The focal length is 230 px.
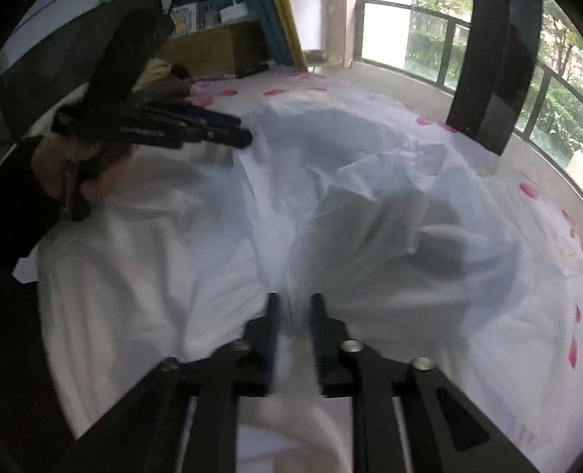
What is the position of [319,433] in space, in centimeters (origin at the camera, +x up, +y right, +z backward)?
(-9.7, 1.3, -8.4)

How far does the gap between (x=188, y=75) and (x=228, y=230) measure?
50.5 centimetres

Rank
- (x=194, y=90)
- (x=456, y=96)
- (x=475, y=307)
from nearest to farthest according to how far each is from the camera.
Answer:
(x=475, y=307) < (x=456, y=96) < (x=194, y=90)

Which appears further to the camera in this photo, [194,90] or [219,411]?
[194,90]

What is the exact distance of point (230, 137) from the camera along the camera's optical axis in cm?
17.0

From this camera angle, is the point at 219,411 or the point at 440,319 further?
the point at 440,319

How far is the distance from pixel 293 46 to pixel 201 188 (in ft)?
1.297

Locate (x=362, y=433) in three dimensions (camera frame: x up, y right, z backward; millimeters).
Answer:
(-49, 17, -41)

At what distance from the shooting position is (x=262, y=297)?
0.128 m

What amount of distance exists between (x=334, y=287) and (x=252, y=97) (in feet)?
1.064

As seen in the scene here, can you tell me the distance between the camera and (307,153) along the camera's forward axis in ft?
0.652

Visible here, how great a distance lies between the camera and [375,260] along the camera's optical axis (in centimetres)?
12.9

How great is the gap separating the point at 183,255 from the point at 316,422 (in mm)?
130

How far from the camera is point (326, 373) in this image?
0.222ft

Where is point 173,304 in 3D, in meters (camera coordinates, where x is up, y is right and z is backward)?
(-0.042, -0.073, -0.127)

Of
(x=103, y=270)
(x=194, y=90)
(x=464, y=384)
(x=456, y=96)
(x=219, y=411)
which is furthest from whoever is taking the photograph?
(x=194, y=90)

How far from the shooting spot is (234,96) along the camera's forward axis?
328mm

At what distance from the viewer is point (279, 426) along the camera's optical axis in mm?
87

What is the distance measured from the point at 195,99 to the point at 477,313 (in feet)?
1.537

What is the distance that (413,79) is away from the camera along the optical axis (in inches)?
47.95

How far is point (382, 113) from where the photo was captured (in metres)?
0.283

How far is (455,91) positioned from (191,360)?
47.0 cm

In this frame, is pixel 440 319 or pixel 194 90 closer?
pixel 440 319
